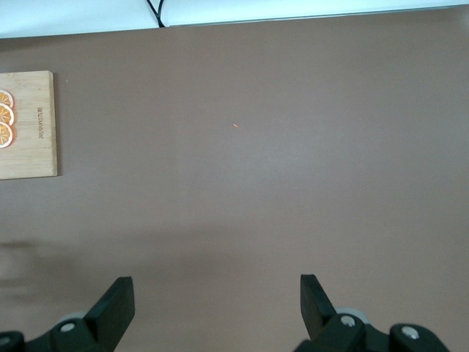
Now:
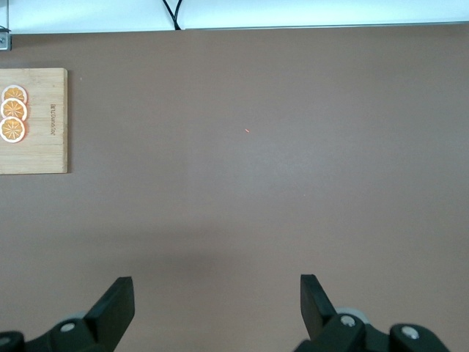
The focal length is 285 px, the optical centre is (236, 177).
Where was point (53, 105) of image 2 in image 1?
[39, 109]
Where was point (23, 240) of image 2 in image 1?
[17, 245]
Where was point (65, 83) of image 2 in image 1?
[51, 85]
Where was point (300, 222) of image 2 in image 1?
[292, 215]
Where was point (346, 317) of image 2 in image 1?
on the gripper
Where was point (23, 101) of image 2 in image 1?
[10, 106]
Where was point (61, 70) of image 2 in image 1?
[46, 72]
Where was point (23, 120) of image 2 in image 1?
[10, 125]
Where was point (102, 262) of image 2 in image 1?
[97, 263]
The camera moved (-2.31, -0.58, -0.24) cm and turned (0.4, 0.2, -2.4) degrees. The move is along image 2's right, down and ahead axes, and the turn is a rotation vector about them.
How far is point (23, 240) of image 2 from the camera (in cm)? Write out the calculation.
Same point in image 1: (17, 245)
Lens distortion: small
Corrected for the turn = (17, 245) rotated by (-0.4, -0.2, 2.4) degrees = (12, 238)
Shift in x = 12 − 23 = -11 px
Pixels from centre = 12 − 236 = -224 px
Depth = (focal length × move right − pixels from centre × move ahead) / shift = (285 × (-2.31) − (-224) × (-0.24)) / (-11) = (-658.35 − 53.76) / (-11) = -712.11 / (-11) = 64.7 cm
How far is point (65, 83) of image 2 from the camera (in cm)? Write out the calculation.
Same point in image 1: (51, 85)
Lens distortion: small
Corrected for the turn = (51, 85) rotated by (-0.4, -0.2, 2.4) degrees = (54, 79)
Shift in x = 54 − 65 = -11 px
Pixels from centre = 54 − 236 = -182 px
Depth = (focal length × move right − pixels from centre × move ahead) / shift = (285 × (-2.31) − (-182) × (-0.24)) / (-11) = (-658.35 − 43.68) / (-11) = -702.03 / (-11) = 63.8 cm
